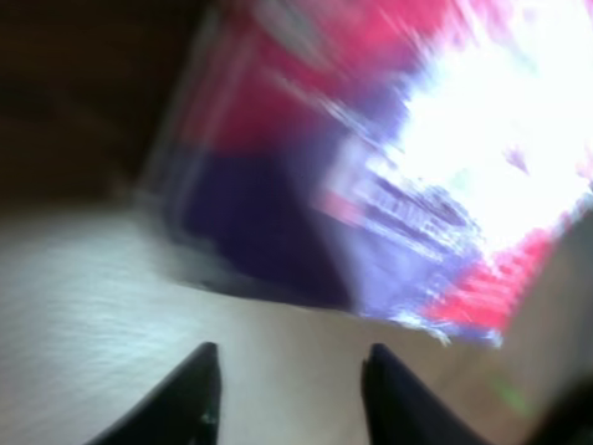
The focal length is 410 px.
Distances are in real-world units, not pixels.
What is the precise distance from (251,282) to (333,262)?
0.061ft

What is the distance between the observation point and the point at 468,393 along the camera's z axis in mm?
275

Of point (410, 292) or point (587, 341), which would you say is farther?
point (587, 341)

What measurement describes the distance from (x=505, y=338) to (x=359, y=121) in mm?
258

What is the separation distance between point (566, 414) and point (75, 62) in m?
0.484

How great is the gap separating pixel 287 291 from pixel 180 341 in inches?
2.88

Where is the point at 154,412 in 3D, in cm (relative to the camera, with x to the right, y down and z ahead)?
(-2.2, 3.0, 6.3)

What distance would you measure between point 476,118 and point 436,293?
43 mm

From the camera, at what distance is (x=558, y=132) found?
102 mm

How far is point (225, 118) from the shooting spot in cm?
7.6

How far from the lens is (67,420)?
0.424 ft

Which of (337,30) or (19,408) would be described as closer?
(337,30)

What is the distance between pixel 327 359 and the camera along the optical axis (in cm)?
18.7

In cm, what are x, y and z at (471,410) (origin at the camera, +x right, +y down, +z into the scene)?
(12.6, 13.5, 28.9)

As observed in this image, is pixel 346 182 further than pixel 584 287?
No

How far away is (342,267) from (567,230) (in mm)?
250

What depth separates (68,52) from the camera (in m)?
0.096

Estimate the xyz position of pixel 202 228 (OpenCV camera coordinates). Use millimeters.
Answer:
(-20, 1, 84)

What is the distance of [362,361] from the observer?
0.660 ft

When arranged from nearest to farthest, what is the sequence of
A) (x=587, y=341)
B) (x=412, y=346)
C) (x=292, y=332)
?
(x=292, y=332) → (x=412, y=346) → (x=587, y=341)

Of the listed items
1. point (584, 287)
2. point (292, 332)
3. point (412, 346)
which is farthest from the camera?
point (584, 287)

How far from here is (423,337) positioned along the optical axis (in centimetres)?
22.1

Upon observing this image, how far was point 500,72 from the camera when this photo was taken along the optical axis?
0.277 ft
